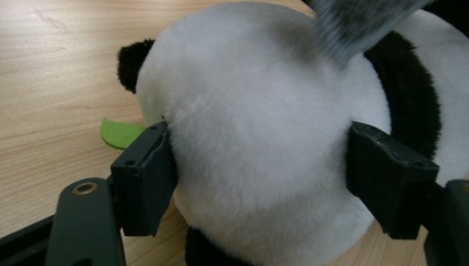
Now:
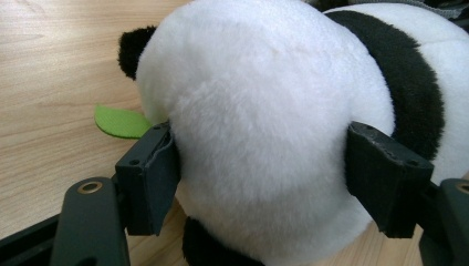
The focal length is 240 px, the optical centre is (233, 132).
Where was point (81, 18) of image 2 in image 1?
[98, 32]
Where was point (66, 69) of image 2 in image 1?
[84, 76]
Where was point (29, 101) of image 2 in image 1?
[51, 104]
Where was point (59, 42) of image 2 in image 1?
[78, 53]
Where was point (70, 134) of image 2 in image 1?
[86, 133]
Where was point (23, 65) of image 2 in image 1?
[47, 73]
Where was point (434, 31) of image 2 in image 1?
moved
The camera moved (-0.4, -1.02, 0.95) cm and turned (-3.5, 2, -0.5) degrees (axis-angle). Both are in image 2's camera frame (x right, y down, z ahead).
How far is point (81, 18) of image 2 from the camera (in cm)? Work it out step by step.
Same point in image 1: (98, 32)
Lens distortion: small
Without the rotation = (98, 32) rotated by (3.5, -2, 0.5) degrees = (84, 11)
Parallax in y = 11 - 18 = -7 px, too small to triangulate
Depth: about 19.0 cm
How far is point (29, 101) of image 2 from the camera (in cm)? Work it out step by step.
Same point in image 1: (51, 104)
Lens distortion: small
Without the rotation = (51, 104) rotated by (3.5, -2, 0.5) degrees = (36, 86)
Parallax in y = 86 - 101 = -15 px
Pixels from centre = 86 - 132 = -46 px
Depth = (focal length * move down - pixels from centre * move ahead) / parallax = (240 * (-1.02) - (-46) * 0.95) / (-15) = (-244.8 - (-43.7)) / (-15) = -201.1 / (-15) = 13.4 cm
